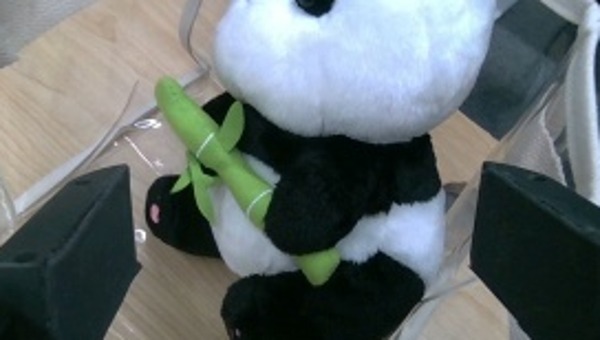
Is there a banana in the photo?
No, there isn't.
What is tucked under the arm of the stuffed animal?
A toy bamboo stalk
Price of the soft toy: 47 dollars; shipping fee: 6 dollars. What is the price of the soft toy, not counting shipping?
The soft toy costs 47 dollars.
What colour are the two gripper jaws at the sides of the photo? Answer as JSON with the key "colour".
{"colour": "black"}
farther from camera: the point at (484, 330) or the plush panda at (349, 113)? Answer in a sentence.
Between the plush panda at (349, 113) and the point at (484, 330), the one that lies farther from the camera is the point at (484, 330).
